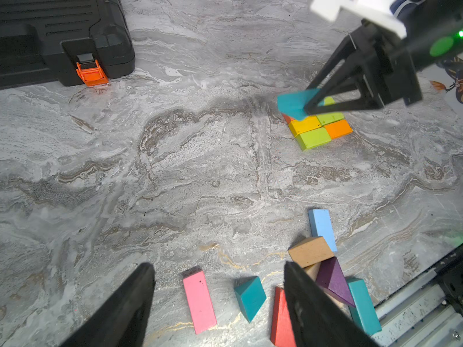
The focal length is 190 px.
(1) How far is the yellow block at <298, 127> from the end effector fingertips?
Solution: 33.8 centimeters
(2) In the wrist camera image, does the gripper need to move up or down to point straight at the pink block at <204, 318>?
Solution: down
(3) How far off is the pink block at <204, 318> from whoever took this picture?
Solution: 24.7 centimeters
(4) How far should the hand move laterally to line up with the pink block at <204, 318>?
Solution: left by 2.0 centimeters
